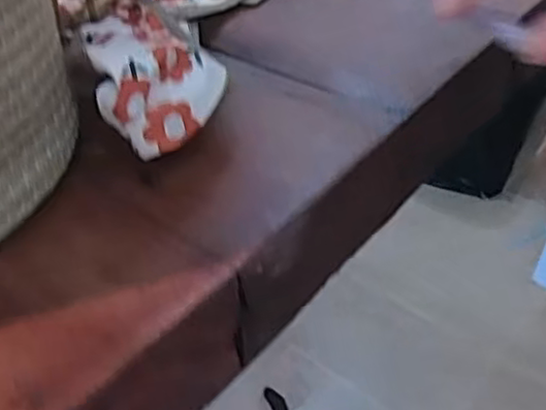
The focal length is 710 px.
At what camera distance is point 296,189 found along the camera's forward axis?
32.3 cm

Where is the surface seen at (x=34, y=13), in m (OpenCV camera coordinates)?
(-0.102, -0.082, 0.297)

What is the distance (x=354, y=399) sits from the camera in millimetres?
1206

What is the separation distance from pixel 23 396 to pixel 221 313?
0.079 m

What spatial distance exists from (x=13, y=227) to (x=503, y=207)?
1358 millimetres

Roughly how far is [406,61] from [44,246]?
22.5 centimetres

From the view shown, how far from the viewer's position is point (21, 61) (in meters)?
0.289

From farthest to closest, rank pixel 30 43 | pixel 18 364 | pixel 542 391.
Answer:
pixel 542 391
pixel 30 43
pixel 18 364

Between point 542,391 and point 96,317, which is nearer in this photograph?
point 96,317

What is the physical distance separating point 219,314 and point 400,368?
102.0 centimetres

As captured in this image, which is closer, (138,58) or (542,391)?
(138,58)

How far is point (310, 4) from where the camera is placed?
477 mm

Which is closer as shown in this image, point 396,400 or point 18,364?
point 18,364

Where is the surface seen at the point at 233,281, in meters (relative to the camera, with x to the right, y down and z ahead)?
(-0.016, 0.030, 0.282)

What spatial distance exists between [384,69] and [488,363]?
37.64 inches

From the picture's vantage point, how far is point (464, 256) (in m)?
1.417

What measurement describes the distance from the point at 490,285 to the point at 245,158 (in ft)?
3.674

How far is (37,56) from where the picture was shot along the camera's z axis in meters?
0.300

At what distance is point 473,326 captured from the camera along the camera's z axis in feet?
4.253

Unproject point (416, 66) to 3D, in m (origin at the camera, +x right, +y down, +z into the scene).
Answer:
(0.081, -0.078, 0.400)

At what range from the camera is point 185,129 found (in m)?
0.312

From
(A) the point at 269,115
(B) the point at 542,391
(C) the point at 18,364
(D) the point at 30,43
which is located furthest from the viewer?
(B) the point at 542,391

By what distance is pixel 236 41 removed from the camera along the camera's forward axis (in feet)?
1.433
